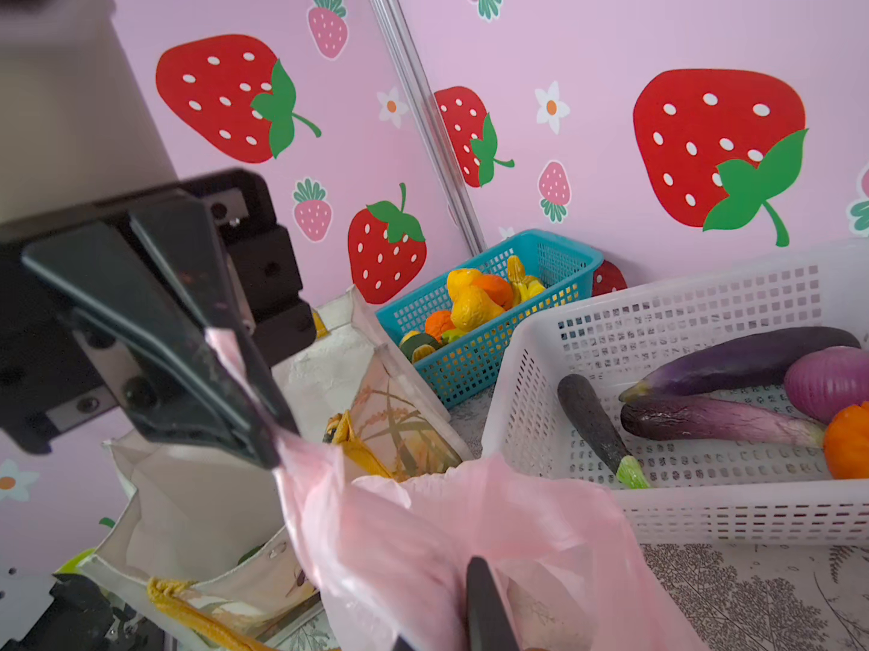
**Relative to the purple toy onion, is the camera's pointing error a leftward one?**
yes

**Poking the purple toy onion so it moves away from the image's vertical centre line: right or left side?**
left

